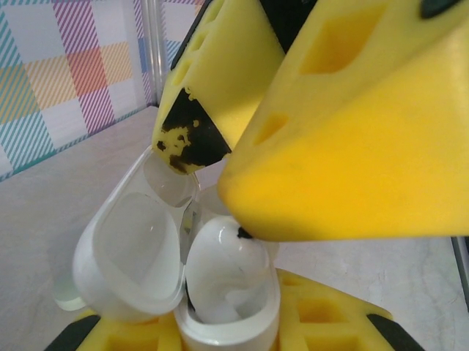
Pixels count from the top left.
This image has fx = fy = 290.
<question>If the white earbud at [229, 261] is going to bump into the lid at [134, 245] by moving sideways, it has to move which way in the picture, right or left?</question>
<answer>left</answer>
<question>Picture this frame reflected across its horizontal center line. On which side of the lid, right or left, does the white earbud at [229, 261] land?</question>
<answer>right</answer>
